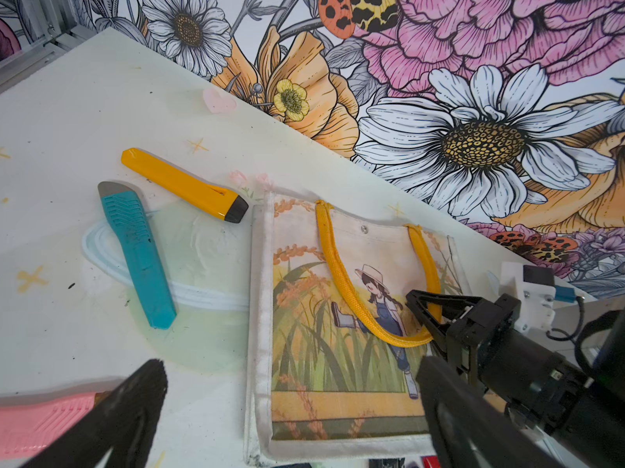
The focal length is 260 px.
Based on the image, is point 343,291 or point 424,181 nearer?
point 343,291

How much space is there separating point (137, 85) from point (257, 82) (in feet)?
0.534

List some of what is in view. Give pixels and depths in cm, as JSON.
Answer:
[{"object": "teal knife", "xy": [137, 255], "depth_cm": 24.0}, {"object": "yellow knife", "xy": [182, 185], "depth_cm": 29.0}]

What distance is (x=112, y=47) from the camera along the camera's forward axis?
34.3 centimetres

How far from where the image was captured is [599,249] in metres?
0.521

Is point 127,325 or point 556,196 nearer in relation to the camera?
point 127,325

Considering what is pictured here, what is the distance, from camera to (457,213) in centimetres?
51.4

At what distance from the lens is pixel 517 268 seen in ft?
1.001

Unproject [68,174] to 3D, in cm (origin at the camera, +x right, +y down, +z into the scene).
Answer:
(-25.6, -5.8, 25.6)

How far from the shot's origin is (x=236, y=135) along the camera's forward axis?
37.2 centimetres

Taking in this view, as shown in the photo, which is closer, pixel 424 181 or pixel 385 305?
pixel 385 305

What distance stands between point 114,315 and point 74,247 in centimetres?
7.3

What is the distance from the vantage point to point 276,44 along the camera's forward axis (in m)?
0.338

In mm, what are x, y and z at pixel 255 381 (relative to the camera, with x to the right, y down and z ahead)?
(-46, 110, 210)

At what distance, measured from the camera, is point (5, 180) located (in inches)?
9.06

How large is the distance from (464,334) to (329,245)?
0.503 feet

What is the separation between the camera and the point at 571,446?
0.222 metres

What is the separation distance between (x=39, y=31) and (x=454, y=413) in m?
0.569
